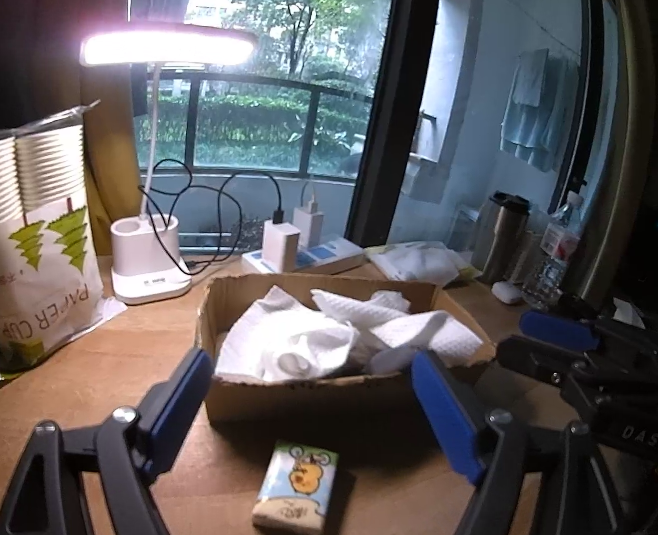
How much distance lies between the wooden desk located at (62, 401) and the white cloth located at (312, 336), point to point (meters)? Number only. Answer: 0.234
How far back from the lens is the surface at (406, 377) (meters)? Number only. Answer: 0.216
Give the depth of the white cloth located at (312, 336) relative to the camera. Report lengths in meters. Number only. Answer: 0.241
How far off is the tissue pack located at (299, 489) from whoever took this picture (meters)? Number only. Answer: 0.158
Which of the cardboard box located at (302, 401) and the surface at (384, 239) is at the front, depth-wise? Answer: cardboard box located at (302, 401)
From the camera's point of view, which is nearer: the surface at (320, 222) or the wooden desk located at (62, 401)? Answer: wooden desk located at (62, 401)
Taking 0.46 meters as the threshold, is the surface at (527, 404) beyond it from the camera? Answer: No
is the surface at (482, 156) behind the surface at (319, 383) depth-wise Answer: Yes
